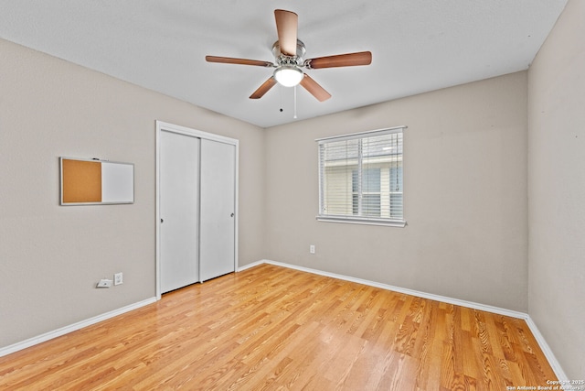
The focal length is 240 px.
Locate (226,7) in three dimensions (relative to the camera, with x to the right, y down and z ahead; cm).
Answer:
(-44, -125, 161)

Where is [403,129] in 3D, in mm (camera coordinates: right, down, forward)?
(1426, -845, 3088)

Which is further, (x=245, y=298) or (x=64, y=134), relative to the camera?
(x=245, y=298)

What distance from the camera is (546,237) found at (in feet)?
6.37

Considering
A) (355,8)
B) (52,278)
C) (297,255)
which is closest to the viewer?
(355,8)

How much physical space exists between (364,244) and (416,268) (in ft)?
2.31

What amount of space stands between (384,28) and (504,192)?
80.3 inches

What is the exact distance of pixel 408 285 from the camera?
10.0ft

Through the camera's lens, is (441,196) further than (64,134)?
Yes

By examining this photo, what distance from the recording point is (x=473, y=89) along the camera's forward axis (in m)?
2.63

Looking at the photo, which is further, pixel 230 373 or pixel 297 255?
pixel 297 255

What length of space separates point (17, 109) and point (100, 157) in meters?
0.64

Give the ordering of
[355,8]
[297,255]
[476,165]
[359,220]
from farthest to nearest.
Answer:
[297,255]
[359,220]
[476,165]
[355,8]

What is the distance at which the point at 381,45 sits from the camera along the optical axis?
79.7 inches

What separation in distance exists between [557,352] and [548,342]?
184 millimetres

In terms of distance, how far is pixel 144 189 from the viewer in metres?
2.80

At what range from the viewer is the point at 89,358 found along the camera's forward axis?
6.10 feet

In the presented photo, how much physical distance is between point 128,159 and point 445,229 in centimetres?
369

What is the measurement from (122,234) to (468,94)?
4101 millimetres

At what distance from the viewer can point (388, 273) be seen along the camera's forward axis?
3193 mm

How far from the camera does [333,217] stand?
3.70 m

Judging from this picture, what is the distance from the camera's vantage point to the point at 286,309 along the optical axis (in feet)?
8.72

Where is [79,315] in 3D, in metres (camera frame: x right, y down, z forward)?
(-2.02, 1.14, 2.29)
